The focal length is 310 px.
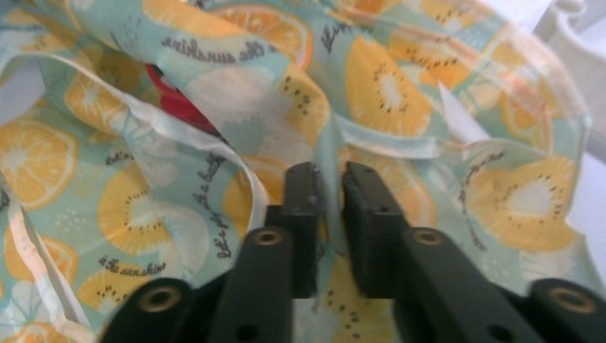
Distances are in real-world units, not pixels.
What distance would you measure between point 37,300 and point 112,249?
0.030 meters

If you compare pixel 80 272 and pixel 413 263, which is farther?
pixel 80 272

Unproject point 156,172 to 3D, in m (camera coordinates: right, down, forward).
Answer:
(-0.057, 0.000, 0.122)

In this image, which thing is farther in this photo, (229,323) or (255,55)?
(255,55)

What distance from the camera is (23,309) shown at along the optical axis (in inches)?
4.66

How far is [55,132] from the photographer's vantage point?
0.502ft

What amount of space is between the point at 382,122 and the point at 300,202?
5.5cm

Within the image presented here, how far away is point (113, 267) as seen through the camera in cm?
12.4

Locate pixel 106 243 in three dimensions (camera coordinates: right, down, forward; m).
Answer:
(-0.082, 0.031, 0.130)

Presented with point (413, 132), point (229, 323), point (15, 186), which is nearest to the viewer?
point (229, 323)

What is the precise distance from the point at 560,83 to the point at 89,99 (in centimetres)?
20.0

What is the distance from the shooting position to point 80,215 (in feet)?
0.449

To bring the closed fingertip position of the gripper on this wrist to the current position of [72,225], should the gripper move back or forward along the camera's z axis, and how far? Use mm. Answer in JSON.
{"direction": "forward", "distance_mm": 21}

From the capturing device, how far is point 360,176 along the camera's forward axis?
3.42 inches

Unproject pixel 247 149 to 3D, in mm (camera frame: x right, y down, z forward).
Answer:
(-17, -7, 99)

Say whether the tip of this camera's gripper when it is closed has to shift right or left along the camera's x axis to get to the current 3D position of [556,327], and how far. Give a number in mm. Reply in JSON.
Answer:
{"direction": "right", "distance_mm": 32}

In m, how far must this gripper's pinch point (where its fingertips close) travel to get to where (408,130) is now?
0.036

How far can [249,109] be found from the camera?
0.095 m

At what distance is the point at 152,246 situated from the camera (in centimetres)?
12.7

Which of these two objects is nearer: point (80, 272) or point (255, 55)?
point (255, 55)

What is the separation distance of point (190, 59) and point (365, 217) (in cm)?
6.8

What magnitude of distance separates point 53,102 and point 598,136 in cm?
27.9

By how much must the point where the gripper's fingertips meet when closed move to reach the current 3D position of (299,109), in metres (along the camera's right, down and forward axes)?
(-0.010, -0.025, -0.017)

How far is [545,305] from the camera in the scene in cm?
5.3

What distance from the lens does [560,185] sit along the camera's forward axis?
11.1 centimetres

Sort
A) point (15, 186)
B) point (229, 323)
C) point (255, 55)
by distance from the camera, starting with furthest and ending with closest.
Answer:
point (15, 186) → point (255, 55) → point (229, 323)
